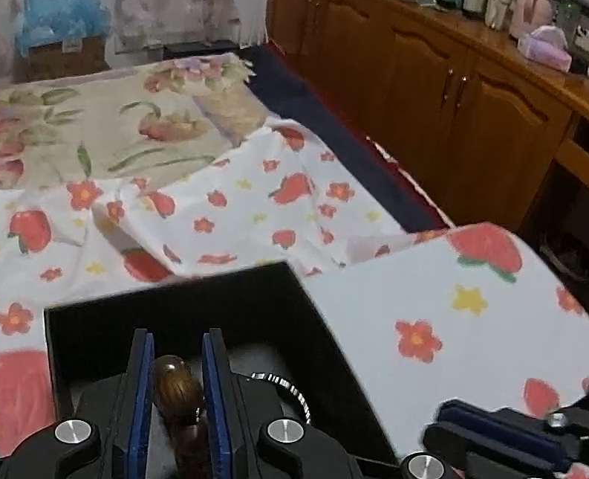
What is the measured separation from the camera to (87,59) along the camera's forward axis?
4.940ft

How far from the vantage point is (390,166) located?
100.1cm

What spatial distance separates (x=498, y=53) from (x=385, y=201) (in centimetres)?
69.2

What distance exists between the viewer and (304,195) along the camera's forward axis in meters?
0.770

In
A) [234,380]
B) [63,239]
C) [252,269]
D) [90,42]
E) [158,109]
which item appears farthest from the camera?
[90,42]

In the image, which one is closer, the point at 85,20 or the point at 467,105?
the point at 467,105

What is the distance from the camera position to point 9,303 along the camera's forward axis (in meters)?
0.537

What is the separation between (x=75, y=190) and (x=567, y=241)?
5.115 ft

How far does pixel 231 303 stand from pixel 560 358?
0.864ft

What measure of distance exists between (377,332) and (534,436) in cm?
15.9

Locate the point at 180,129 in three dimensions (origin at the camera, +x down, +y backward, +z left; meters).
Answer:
(-0.247, -0.984, 0.251)

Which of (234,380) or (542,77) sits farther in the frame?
(542,77)

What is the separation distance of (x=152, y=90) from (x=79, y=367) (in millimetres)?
1017

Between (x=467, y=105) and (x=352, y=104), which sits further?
(x=352, y=104)

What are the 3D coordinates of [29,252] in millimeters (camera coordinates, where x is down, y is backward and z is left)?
(22, -605, 395)

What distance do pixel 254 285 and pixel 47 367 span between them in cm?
12.7

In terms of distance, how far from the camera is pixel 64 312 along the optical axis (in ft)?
0.626

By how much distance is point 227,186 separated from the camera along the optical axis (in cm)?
79.5

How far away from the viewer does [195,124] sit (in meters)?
1.012

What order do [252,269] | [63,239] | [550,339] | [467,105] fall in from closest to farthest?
[252,269] < [550,339] < [63,239] < [467,105]

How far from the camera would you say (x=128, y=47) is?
178.1cm

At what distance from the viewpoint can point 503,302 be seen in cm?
34.0

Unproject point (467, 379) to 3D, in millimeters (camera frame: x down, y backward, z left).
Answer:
(90, -280, -119)
